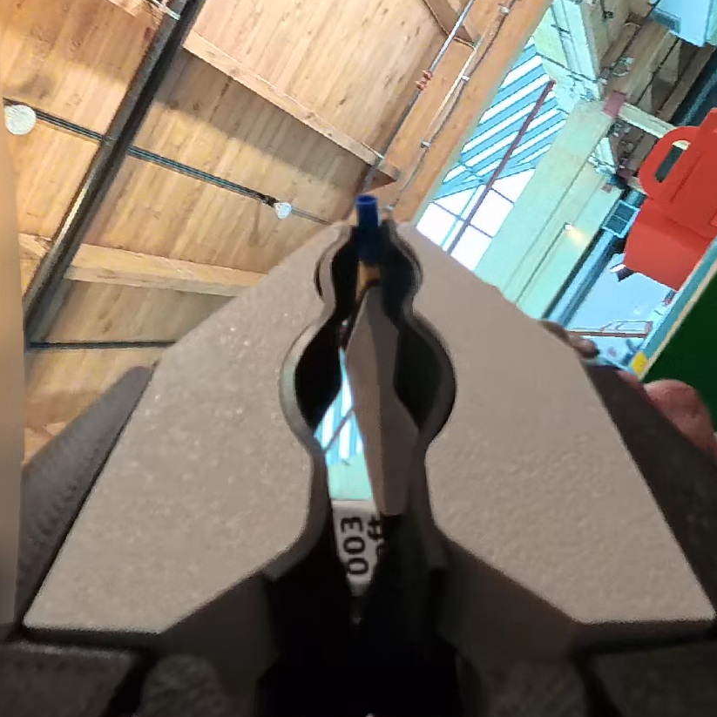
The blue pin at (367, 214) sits 13.5 centimetres from the camera.
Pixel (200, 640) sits 6.7 centimetres from the camera.
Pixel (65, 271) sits 325.3 centimetres from the camera.
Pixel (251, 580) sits 7.0 centimetres from the camera.
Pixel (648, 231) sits 144.9 centimetres from the camera.
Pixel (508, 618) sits 6.9 centimetres from the camera.
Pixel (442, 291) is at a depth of 11.1 centimetres.
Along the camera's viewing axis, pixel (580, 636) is 6.5 centimetres out.
